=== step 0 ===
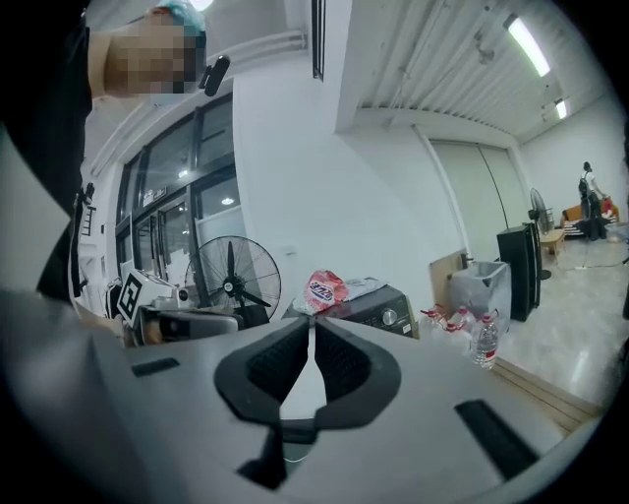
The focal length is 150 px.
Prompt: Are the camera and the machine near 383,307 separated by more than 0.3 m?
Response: yep

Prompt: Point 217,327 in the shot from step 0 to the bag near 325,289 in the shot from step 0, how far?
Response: 0.6 m

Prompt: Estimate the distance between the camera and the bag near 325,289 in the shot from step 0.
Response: 0.7 m

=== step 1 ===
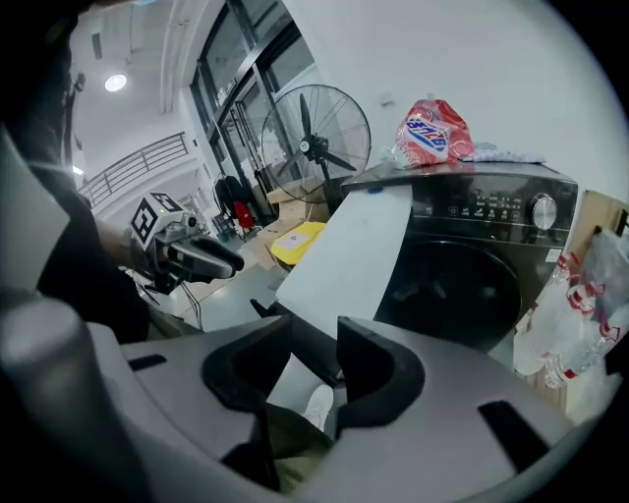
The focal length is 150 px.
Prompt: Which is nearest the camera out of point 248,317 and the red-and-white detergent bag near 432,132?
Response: the red-and-white detergent bag near 432,132

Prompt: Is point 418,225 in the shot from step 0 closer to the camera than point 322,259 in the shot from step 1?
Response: nope

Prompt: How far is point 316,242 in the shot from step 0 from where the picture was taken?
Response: 1.4 m

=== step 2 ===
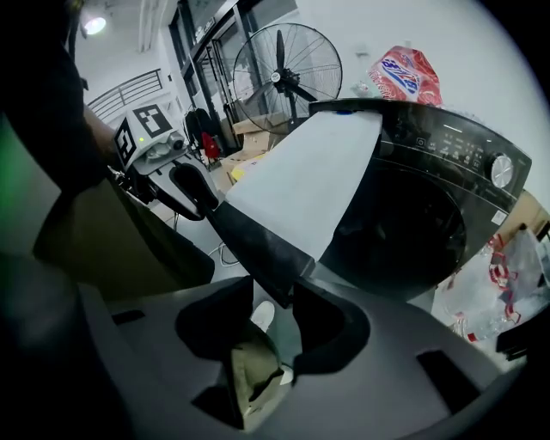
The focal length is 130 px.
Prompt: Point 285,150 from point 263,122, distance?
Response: 1.2 m

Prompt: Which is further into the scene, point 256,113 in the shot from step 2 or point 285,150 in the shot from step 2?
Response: point 256,113 in the shot from step 2

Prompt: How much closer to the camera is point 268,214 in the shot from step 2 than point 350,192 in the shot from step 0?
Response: 1.2 m

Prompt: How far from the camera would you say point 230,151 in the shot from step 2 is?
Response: 2.8 m

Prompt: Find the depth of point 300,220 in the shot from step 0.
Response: 1.4 m

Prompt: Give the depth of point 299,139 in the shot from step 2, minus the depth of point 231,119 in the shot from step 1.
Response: -1.7 m

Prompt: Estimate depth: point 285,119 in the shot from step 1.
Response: 1.5 m

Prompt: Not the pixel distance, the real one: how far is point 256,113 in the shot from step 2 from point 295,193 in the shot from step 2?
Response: 2.0 m

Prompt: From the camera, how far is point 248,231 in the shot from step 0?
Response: 1.4 m

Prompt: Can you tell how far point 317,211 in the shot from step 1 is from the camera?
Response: 1.5 m

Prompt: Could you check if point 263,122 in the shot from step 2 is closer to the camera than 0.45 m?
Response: nope

